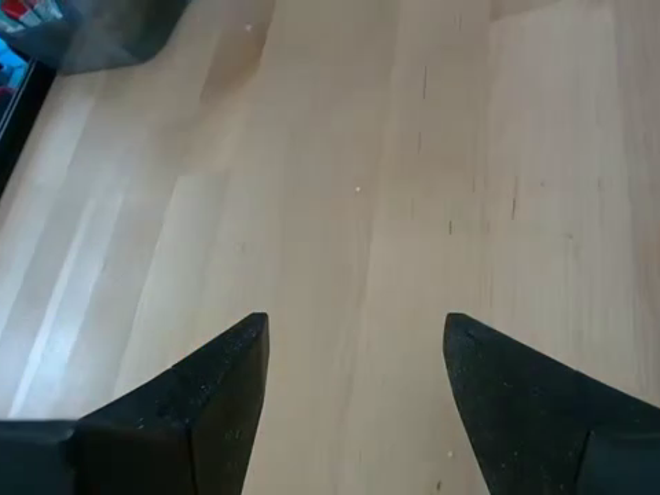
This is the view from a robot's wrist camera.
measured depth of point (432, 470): 15.1 centimeters
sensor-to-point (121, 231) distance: 28.9 centimeters
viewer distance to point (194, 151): 28.5 centimeters
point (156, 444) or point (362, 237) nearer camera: point (156, 444)
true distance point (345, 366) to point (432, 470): 4.9 centimeters
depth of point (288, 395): 18.6 centimeters
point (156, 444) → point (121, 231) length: 27.0 centimeters
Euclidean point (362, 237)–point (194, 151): 14.5 centimeters
